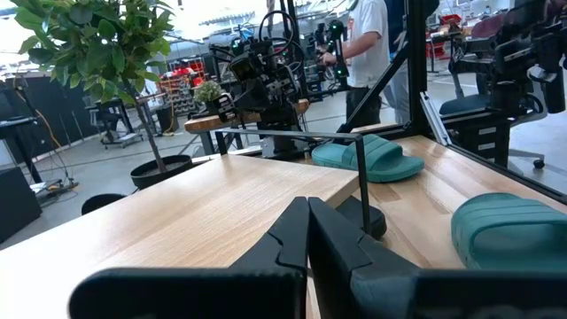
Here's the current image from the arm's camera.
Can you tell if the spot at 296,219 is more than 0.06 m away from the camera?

Yes

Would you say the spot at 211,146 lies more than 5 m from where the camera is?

No

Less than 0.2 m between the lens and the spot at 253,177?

No

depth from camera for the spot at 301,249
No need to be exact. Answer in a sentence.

I'd estimate 0.07 m.

